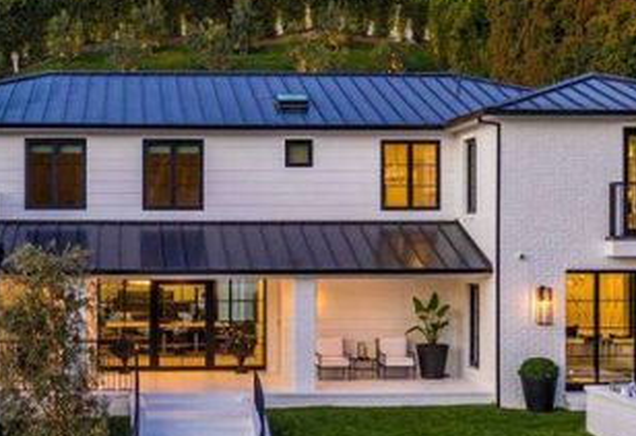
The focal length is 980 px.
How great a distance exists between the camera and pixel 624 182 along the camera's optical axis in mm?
21512

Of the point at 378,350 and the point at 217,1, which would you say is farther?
the point at 217,1

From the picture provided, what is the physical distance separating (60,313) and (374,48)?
138 feet

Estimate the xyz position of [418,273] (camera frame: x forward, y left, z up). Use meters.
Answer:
(21.13, -2.05, -1.19)

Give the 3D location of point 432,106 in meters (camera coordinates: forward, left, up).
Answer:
(24.60, -2.69, 2.66)

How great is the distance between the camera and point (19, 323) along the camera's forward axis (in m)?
16.2

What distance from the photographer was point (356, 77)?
1043 inches

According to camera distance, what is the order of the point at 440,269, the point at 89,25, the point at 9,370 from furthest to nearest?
the point at 89,25 → the point at 440,269 → the point at 9,370

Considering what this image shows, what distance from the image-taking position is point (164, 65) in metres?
49.8

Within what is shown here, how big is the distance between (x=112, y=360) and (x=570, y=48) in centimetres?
2394

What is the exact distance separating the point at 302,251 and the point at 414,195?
349cm

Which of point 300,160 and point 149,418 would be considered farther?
point 300,160

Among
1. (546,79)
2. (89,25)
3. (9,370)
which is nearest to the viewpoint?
(9,370)

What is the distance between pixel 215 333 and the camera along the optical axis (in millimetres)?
22950

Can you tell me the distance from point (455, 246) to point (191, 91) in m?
7.82

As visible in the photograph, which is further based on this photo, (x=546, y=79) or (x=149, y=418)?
(x=546, y=79)

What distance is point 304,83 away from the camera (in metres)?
25.9

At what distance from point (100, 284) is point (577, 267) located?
10170 mm

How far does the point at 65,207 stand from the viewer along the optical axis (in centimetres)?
2188

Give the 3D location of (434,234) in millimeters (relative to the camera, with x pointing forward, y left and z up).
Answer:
(22721, -2558, -392)

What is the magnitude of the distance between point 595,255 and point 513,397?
3.43 m

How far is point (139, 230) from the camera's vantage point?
21870mm

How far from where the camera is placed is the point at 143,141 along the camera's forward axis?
22.4 meters
